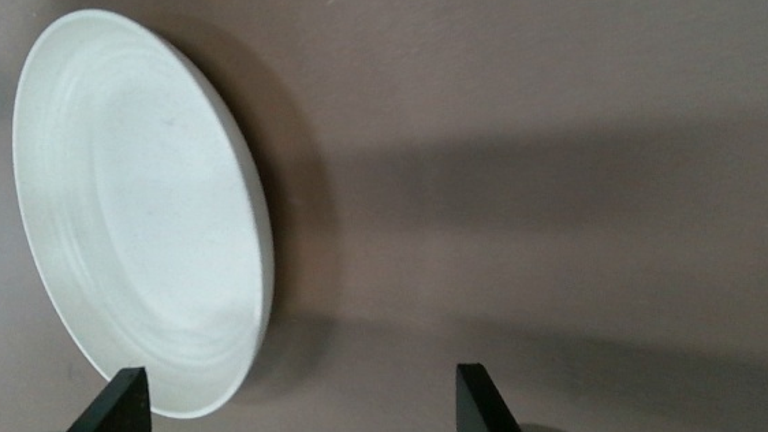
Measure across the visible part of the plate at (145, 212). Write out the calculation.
Actual size ~ 18.7 cm
Edge pixels: (78, 12), (210, 410)
Size in pixels = sqrt((210 - 78)**2 + (410 - 12)**2) = 419 px
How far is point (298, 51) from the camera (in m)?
0.203
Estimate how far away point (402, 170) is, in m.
0.187
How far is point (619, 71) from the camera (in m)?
0.141
